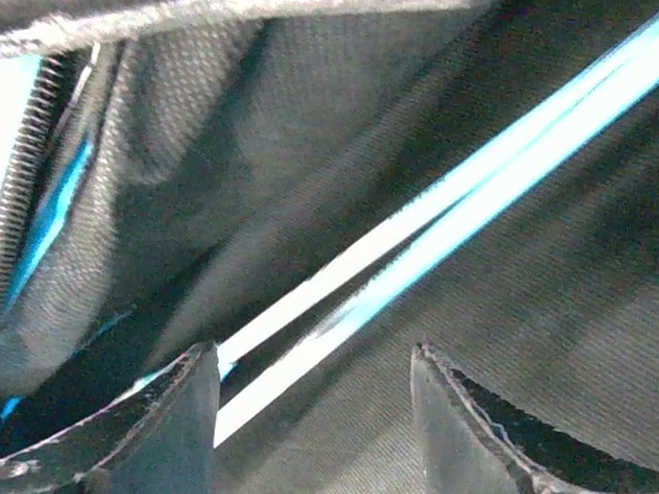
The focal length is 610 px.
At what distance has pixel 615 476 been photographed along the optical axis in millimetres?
68

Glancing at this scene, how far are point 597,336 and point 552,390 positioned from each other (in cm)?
1.9

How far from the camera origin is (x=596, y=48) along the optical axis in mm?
159

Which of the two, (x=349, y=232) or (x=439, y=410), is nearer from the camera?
(x=439, y=410)

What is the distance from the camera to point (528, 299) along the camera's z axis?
0.172m

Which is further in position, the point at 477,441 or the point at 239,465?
the point at 239,465

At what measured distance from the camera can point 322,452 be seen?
22.6 cm

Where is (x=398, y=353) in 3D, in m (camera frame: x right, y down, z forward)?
(0.023, 0.036, 0.203)

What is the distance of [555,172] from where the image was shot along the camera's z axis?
0.543ft

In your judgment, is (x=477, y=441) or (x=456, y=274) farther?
(x=456, y=274)

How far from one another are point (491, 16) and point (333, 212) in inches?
3.00

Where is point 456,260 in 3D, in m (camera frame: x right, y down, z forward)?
(0.039, 0.004, 0.188)

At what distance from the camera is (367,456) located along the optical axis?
0.679 ft

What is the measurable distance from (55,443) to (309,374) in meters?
0.157

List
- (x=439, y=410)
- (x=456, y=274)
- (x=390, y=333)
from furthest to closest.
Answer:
(x=390, y=333) → (x=456, y=274) → (x=439, y=410)

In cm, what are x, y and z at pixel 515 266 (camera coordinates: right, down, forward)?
(5.3, 0.6, 17.4)

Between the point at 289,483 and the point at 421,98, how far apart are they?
15.6cm

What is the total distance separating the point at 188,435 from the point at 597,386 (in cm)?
10.9

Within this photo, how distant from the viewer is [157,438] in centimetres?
8.7

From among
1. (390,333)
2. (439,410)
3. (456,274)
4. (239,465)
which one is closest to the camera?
(439,410)

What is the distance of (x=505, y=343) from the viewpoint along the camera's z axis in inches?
6.93

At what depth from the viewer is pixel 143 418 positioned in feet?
0.303

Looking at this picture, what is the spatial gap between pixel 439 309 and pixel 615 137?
0.070 m
